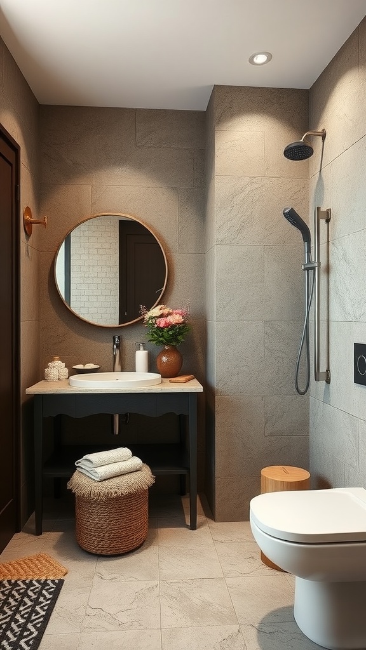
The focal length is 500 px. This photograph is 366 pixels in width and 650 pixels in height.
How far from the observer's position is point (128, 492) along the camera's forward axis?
2475mm

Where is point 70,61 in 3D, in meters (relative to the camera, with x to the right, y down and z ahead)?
(-0.61, -1.43, 2.70)

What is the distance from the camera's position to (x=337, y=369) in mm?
2541

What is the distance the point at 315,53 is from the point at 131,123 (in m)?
1.25

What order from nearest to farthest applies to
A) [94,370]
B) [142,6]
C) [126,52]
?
[142,6] → [126,52] → [94,370]

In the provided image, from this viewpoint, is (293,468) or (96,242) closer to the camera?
(293,468)

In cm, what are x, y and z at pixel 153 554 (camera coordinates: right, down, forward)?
(-15, 117, 253)

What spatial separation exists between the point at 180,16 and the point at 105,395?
1.91 m

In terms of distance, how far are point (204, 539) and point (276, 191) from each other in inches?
79.7

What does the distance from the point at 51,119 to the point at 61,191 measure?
469 millimetres

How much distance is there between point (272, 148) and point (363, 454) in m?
1.81

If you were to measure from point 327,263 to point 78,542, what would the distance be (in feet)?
6.46

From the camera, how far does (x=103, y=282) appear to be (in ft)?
10.6

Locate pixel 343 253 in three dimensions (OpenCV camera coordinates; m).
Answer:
(0.80, -0.36, 2.47)

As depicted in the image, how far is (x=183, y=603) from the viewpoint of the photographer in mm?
2092

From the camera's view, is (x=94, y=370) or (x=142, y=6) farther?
(x=94, y=370)

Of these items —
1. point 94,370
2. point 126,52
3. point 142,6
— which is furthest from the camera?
point 94,370

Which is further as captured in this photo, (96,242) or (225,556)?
(96,242)

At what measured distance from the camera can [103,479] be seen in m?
2.50

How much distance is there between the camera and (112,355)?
10.8ft

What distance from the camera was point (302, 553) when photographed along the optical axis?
1.67 m

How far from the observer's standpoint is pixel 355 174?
2.33 m

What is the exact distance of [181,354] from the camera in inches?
130
